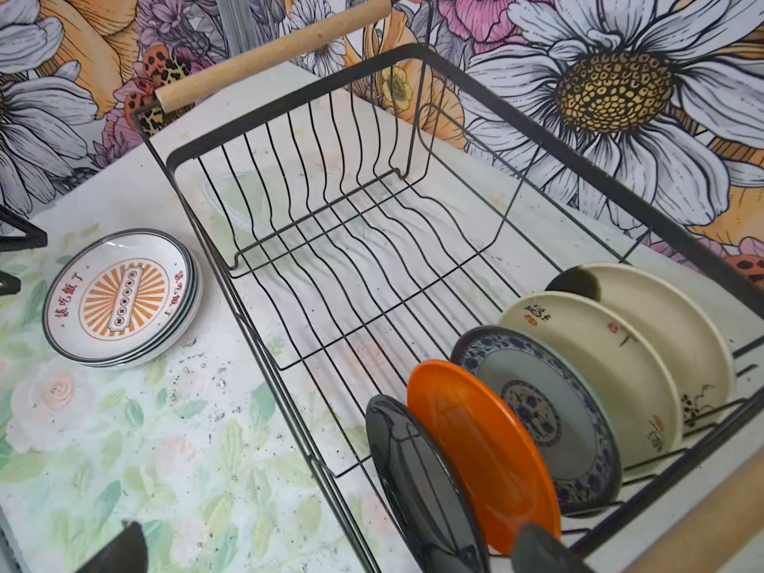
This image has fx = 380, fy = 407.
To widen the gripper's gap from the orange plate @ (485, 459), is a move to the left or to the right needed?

Left

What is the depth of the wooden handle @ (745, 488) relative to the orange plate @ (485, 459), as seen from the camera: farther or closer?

Closer

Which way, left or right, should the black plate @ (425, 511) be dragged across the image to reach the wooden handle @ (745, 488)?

Right

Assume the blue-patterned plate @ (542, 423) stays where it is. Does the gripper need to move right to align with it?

Yes

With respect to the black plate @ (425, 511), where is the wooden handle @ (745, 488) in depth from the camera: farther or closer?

Closer

